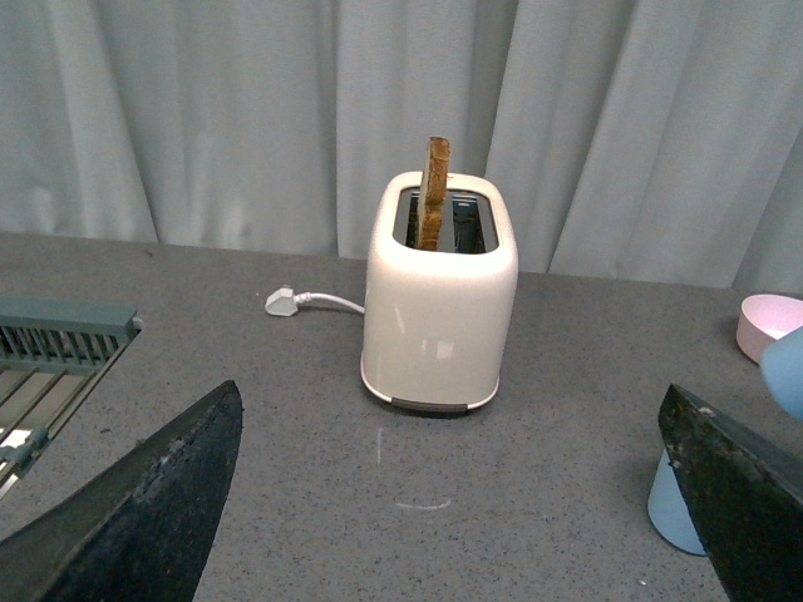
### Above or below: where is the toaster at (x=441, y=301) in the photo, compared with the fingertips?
above

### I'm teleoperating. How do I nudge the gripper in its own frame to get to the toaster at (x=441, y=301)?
0.9 in to the right, 5.1 in down and 10.8 in forward

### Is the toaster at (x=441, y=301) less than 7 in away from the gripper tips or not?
no

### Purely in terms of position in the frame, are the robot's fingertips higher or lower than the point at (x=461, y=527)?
higher

